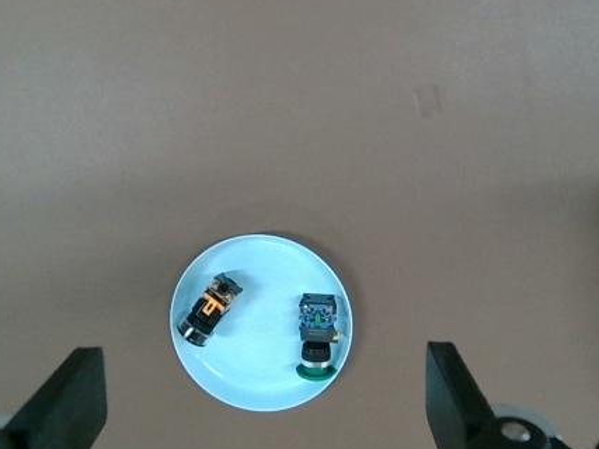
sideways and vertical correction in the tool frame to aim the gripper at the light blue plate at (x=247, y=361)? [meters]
left 0.048 meters and down 0.192 meters
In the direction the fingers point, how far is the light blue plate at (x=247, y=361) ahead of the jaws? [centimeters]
around 38.4 centimeters
